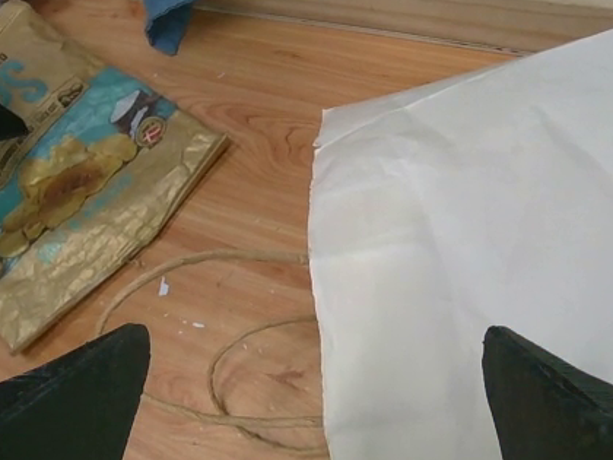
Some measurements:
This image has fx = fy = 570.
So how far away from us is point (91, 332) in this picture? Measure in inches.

15.7 inches

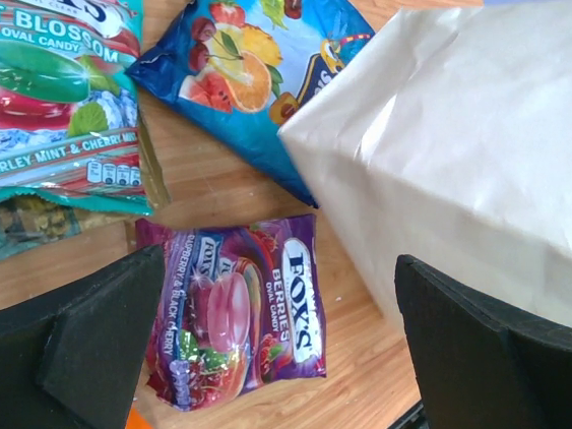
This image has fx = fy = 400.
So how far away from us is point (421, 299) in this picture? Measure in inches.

4.8 inches

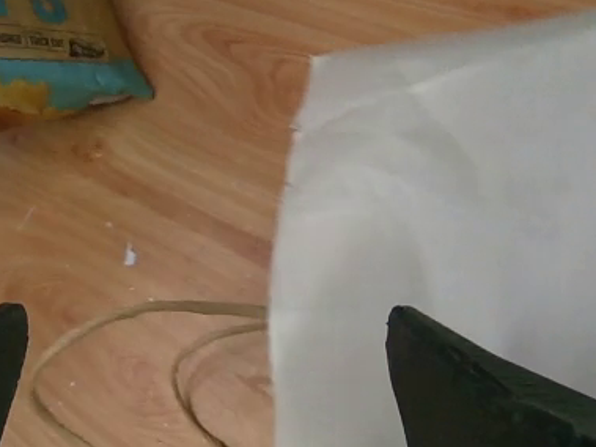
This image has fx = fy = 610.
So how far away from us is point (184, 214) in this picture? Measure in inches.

14.6 inches

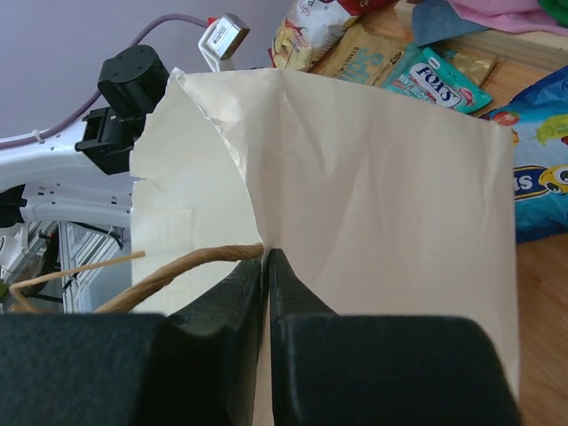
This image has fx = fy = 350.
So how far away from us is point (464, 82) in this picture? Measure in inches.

19.3 inches

